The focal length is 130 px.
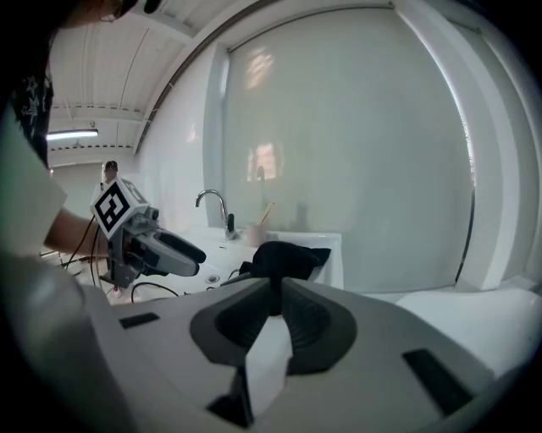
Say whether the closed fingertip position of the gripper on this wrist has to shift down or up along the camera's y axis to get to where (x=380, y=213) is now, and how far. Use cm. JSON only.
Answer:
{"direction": "up", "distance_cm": 6.1}

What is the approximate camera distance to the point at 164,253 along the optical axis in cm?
13.5

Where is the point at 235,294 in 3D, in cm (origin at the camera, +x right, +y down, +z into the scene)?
(-2.6, 5.2, 7.4)

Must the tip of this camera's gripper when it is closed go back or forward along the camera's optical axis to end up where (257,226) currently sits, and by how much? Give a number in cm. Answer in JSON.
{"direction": "forward", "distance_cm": 39.2}

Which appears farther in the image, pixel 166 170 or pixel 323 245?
pixel 166 170

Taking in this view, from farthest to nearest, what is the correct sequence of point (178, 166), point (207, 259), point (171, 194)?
point (171, 194) > point (178, 166) > point (207, 259)

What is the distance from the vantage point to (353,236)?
54.1 cm

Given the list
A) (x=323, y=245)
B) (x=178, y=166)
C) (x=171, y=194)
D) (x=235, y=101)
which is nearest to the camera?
(x=323, y=245)

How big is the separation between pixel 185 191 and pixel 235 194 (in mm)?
463

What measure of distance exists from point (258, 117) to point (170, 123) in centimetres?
119.0

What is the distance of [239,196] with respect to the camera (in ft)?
2.587

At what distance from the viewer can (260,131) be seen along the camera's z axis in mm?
665

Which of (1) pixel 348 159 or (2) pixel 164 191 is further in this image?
(2) pixel 164 191

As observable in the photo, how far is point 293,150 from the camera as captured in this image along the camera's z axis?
60.5 centimetres

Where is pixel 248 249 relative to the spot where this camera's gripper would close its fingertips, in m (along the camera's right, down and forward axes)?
(-0.098, 0.089, 0.401)

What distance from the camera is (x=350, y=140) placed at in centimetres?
48.6

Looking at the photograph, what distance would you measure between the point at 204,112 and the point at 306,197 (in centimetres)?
90.2

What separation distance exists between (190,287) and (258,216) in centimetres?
50.2

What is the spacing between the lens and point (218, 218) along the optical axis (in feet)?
2.720

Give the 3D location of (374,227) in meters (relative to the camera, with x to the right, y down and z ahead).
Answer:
(0.459, 0.054, 0.495)

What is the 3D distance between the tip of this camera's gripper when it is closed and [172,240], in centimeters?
20.3

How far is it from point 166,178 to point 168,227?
53.8 cm

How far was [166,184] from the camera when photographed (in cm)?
109.8

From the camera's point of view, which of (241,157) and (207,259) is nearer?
(207,259)

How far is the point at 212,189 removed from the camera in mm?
784

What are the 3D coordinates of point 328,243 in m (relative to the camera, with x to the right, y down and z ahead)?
(0.203, 0.105, 0.455)

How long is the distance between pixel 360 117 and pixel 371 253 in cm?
64.5
